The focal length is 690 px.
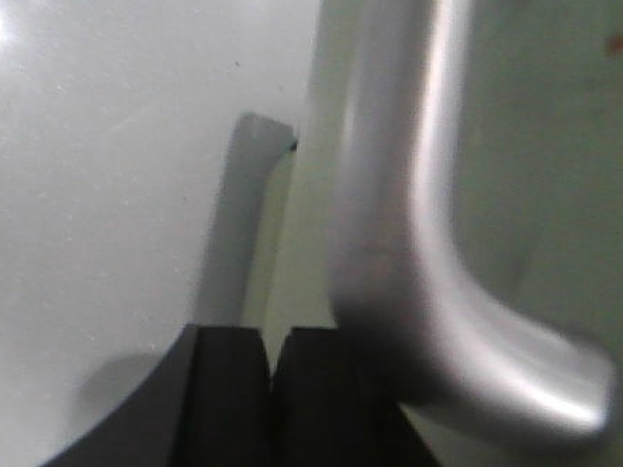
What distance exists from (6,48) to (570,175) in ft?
0.85

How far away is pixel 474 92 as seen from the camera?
0.486ft

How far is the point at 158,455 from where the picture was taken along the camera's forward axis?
0.08m

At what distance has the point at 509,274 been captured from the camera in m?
0.13

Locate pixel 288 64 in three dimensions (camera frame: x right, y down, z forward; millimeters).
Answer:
(-12, -92, 374)

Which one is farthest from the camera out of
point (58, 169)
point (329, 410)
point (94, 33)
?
point (94, 33)

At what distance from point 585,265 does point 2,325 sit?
0.763 feet

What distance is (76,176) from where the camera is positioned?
30.1 centimetres

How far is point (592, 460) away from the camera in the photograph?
0.10 m

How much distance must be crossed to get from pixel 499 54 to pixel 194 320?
0.21 metres

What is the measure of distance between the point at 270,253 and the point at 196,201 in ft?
0.15

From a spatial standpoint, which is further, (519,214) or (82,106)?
(82,106)

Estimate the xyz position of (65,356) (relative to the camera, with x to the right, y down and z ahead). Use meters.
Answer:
(-0.102, 0.051, 0.284)

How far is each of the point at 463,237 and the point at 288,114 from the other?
23.8 centimetres

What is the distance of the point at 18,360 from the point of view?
274 mm

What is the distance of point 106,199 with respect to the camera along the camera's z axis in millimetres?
306

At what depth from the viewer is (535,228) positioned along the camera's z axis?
127mm

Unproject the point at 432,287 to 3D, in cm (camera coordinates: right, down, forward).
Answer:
(1.6, 0.7, 9.4)

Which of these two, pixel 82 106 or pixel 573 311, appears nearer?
pixel 573 311

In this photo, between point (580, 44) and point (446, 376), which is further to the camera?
point (580, 44)

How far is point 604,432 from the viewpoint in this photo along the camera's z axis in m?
0.10

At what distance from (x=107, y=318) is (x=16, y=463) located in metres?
0.07

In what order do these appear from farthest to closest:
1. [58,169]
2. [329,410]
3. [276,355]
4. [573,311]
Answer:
[58,169] > [276,355] > [573,311] > [329,410]
